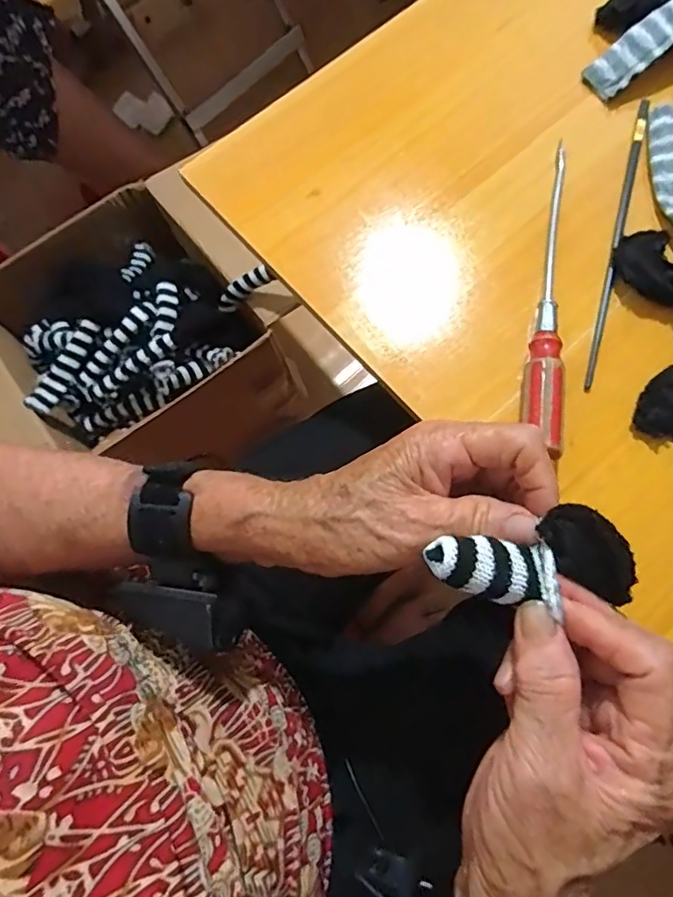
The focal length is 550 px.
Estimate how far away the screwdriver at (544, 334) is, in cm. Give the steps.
Edges: (558, 144), (554, 463)
Real size across the line of sight ≈ 21.2 cm
Size in pixels = √((558 − 554)² + (463 − 144)²) = 319 px
Depth = focal length × real size / size in pixels = 550 × 21.2 / 319 = 36.6 cm
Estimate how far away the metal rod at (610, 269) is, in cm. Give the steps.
Edges: (646, 100), (584, 391)
Real size across the line of sight ≈ 20.7 cm
Size in pixels = √((646 − 584)² + (391 − 100)²) = 298 px
Depth = focal length × real size / size in pixels = 550 × 20.7 / 298 = 38.2 cm
